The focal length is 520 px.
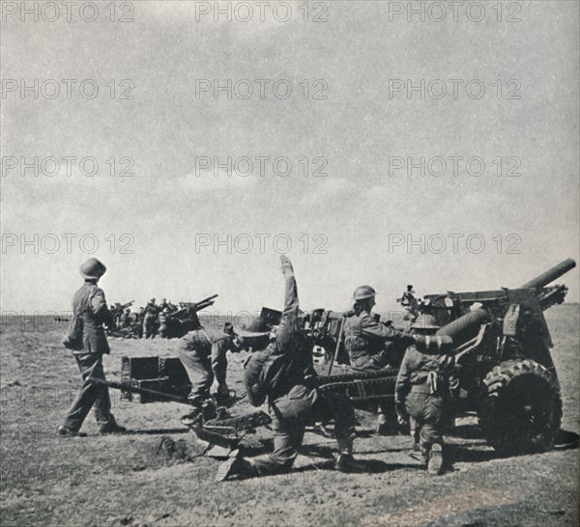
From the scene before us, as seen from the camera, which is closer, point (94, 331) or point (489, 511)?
point (489, 511)

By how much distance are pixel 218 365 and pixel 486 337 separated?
3.68 metres

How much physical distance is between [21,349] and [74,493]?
1121cm

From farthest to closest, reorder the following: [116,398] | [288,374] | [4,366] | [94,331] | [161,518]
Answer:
1. [4,366]
2. [116,398]
3. [94,331]
4. [288,374]
5. [161,518]

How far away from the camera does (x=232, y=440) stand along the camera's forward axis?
243 inches

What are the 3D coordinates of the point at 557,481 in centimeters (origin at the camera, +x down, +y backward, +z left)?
(246, -587, -302)

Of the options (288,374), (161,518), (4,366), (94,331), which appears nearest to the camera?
(161,518)

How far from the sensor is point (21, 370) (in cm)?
1259

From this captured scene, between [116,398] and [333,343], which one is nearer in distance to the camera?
[333,343]

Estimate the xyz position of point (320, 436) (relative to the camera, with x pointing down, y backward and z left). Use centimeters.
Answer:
(251, -752, -44)

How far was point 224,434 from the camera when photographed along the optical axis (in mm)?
6426

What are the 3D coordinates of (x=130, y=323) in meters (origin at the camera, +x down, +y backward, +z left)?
(2.12, -18.25, 5.62)

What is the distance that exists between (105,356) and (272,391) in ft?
40.8

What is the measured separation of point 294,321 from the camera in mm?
5949

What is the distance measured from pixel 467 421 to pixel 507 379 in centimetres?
211

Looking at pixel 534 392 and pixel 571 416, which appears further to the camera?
pixel 571 416

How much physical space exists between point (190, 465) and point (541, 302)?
5.17 m

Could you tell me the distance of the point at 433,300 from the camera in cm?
752

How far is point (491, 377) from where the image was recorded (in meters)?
6.61

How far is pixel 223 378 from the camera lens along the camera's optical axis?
743 centimetres

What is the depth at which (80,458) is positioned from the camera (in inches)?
249

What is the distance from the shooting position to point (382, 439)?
24.3ft

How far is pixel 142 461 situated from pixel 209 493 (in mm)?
1280
